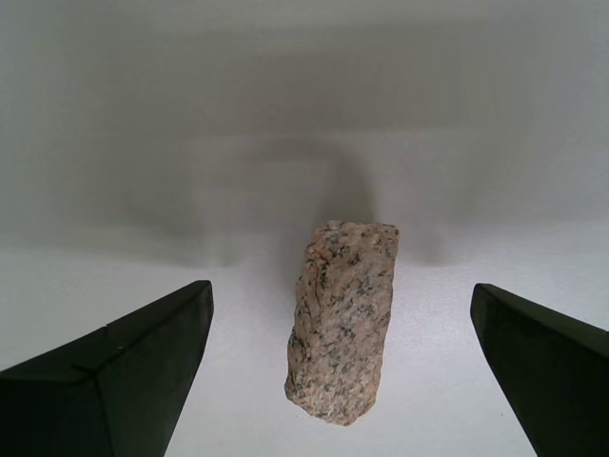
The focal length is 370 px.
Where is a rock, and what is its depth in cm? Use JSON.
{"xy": [345, 283], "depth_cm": 8.3}
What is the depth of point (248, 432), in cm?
14.2
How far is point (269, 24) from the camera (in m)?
0.101
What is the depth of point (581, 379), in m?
0.069
